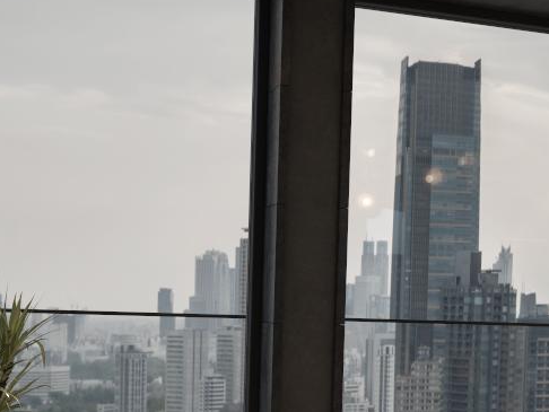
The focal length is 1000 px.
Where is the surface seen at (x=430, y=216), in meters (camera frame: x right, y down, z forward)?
(0.88, 0.06, 5.62)

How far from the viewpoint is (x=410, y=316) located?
5.54 metres

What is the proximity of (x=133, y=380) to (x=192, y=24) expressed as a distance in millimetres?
1861

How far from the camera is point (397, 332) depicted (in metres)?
5.51

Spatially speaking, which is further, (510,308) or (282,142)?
(510,308)

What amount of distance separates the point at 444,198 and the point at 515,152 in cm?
53

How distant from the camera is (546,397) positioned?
5.71 m

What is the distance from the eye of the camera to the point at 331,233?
17.0 ft

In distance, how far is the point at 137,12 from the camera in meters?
5.30

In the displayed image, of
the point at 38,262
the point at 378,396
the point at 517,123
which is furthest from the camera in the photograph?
the point at 517,123

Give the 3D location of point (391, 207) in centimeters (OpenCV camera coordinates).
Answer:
(65, 1, 556)

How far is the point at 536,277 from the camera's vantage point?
18.9ft

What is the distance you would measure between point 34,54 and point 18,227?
2.79 feet

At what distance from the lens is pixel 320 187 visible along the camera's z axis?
518 centimetres

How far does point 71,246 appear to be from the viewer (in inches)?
201

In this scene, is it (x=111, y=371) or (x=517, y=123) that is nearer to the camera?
(x=111, y=371)

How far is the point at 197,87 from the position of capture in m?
5.34

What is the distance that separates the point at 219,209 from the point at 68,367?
44.2 inches

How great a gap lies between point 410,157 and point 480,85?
1.99 feet

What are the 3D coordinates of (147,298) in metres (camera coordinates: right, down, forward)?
(-0.65, 0.48, 5.18)

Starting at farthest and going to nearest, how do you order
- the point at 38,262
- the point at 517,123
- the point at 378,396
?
the point at 517,123, the point at 378,396, the point at 38,262

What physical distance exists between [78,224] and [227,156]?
0.84 metres

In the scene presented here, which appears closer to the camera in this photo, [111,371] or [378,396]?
[111,371]
